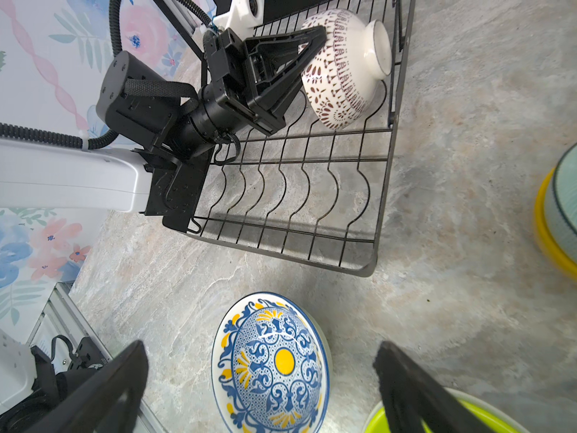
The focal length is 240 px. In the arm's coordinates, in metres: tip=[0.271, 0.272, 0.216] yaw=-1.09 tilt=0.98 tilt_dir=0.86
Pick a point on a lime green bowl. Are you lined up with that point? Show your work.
Lime green bowl: pixel (492, 417)
Spot straight below the gripper: (356, 340)
Offset right in the picture ≈ 0.084 m
Offset up in the picture ≈ -0.033 m
Picture right, in the arm's axes = (cos(yaw), sin(yaw)) = (cos(-1.09), sin(-1.09)) = (0.462, -0.887)
Picture up, in the arm's axes = (-sin(yaw), cos(yaw)) = (0.887, 0.462)
Move = offset right × picture right + offset up × picture up = 0.084 × (0.462, -0.887) + (-0.033) × (0.887, 0.462) = (0.010, -0.090) m
Goal = tip + move = (0.271, 0.272) + (0.010, -0.090) = (0.281, 0.182) m
Length of the move = √(0.010² + (-0.090)²) = 0.091 m
Lined up (within 0.02 m)? 0.091 ≥ 0.02, so no
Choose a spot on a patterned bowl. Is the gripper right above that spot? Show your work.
Patterned bowl: pixel (271, 355)
Spot straight below the gripper: (356, 340)
Offset right in the picture ≈ -0.087 m
Offset up in the picture ≈ -0.015 m
Picture right, in the arm's axes = (cos(yaw), sin(yaw)) = (cos(-1.09), sin(-1.09)) = (0.462, -0.887)
Picture up, in the arm's axes = (-sin(yaw), cos(yaw)) = (0.887, 0.462)
Move = offset right × picture right + offset up × picture up = -0.087 × (0.462, -0.887) + (-0.015) × (0.887, 0.462) = (-0.053, 0.070) m
Goal = tip + move = (0.271, 0.272) + (-0.053, 0.070) = (0.218, 0.342) m
Length of the move = √((-0.053)² + 0.070²) = 0.088 m
Lined up (within 0.02 m)? 0.088 ≥ 0.02, so no
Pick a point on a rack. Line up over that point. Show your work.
Rack: pixel (292, 203)
Spot straight below the gripper: (356, 340)
Offset right in the picture ≈ -0.063 m
Offset up in the picture ≈ 0.161 m
Picture right, in the arm's axes = (cos(yaw), sin(yaw)) = (cos(-1.09), sin(-1.09)) = (0.462, -0.887)
Picture up, in the arm's axes = (-sin(yaw), cos(yaw)) = (0.887, 0.462)
Move = offset right × picture right + offset up × picture up = -0.063 × (0.462, -0.887) + 0.161 × (0.887, 0.462) = (0.114, 0.130) m
Goal = tip + move = (0.271, 0.272) + (0.114, 0.130) = (0.385, 0.402) m
Length of the move = √(0.114² + 0.130²) = 0.173 m
Lined up already (within 0.02 m)? 0.173 ≥ 0.02, so no
